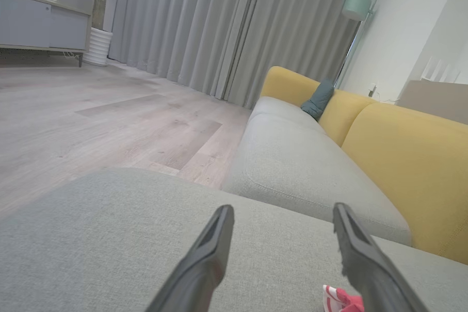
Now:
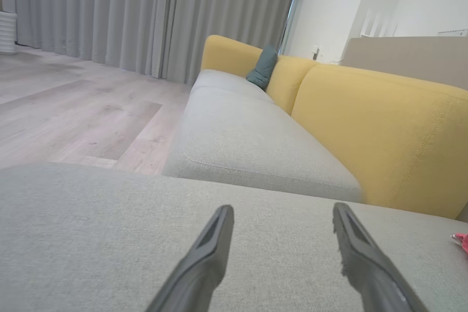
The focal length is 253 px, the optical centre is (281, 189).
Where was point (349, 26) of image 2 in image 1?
[410, 69]
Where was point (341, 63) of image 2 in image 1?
[398, 103]
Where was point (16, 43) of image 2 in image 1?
[108, 57]
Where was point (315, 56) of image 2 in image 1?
[370, 93]
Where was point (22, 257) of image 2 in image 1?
[132, 249]
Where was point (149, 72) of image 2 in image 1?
[214, 94]
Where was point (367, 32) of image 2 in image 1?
[428, 76]
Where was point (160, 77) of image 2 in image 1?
[222, 98]
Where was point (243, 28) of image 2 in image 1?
[304, 61]
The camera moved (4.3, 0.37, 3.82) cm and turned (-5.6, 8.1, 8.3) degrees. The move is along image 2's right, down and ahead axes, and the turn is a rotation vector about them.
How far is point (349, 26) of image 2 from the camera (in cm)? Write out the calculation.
Same point in image 1: (410, 69)
Lens distortion: small
Without the rotation = (410, 69) rotated by (5.6, -8.1, -8.3) degrees = (354, 30)
Shift in x = 354 - 349 = 5 px, too small to triangulate
Depth by eye ≈ 174.0 cm
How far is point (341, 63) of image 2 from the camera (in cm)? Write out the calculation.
Same point in image 1: (398, 103)
Lens distortion: small
Without the rotation = (398, 103) rotated by (5.6, -8.1, -8.3) degrees = (346, 66)
Shift in x = 346 - 341 = 5 px, too small to triangulate
Depth by eye ≈ 180.0 cm
